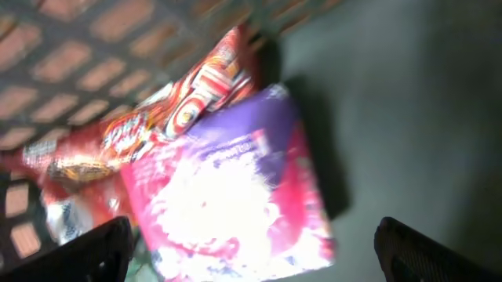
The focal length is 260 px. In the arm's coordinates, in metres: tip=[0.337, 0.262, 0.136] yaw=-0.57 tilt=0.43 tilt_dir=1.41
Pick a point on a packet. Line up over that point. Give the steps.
Packet: pixel (225, 198)
Spot straight below the gripper: (275, 174)
Offset right in the image ≈ -0.027 m
Offset up in the image ≈ -0.006 m
Image right, in the arm's axes = (cos(yaw), sin(yaw)) = (cos(-0.57), sin(-0.57)) = (0.842, -0.540)
Image up, in the arm's axes = (-sin(yaw), cos(yaw)) = (0.540, 0.842)
Move = offset right × image right + offset up × image up = -0.027 × (0.842, -0.540) + (-0.006) × (0.540, 0.842) = (-0.026, 0.010) m
Target = tip + move = (0.337, 0.262) + (-0.026, 0.010) = (0.311, 0.272) m
Distance to move = √((-0.026)² + 0.010²) = 0.028 m
Lined up before moving (within 0.02 m)? 0.028 ≥ 0.02, so no
